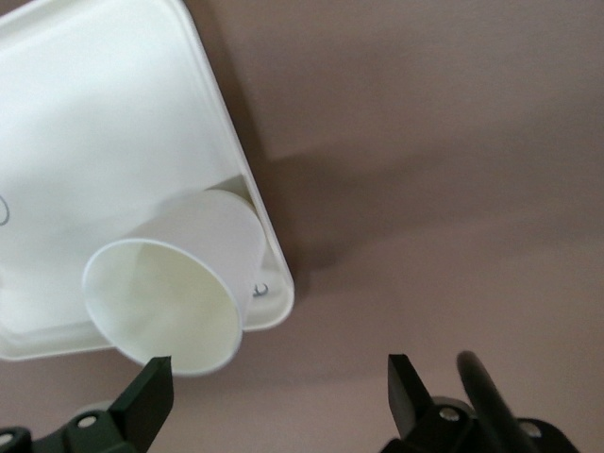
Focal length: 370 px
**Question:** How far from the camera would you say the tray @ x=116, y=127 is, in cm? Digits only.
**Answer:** 21.6

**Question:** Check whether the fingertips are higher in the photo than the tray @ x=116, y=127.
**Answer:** no

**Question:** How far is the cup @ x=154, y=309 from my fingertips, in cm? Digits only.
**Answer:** 6.7

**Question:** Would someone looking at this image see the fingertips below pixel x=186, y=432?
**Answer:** no

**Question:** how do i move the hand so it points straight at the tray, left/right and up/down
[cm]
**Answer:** left 10.0, then up 11.3

